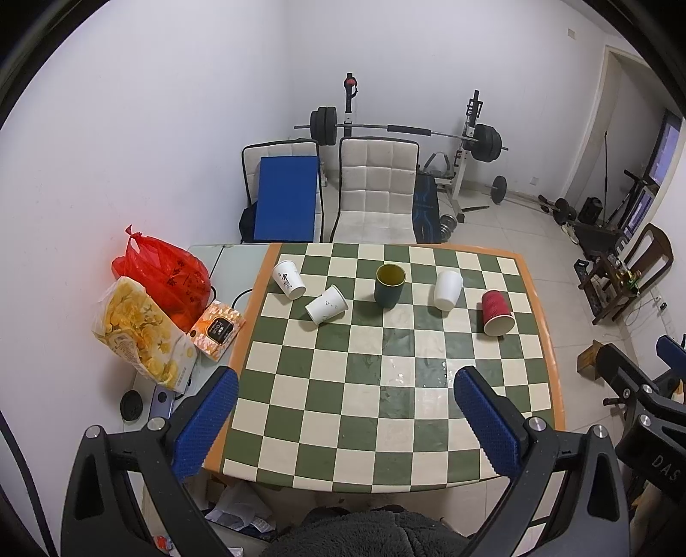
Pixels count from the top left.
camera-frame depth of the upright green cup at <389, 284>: 67 centimeters
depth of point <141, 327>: 42 centimeters
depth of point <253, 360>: 60 centimeters
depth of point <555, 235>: 206 centimeters
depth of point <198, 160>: 81 centimeters
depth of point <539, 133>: 171 centimeters
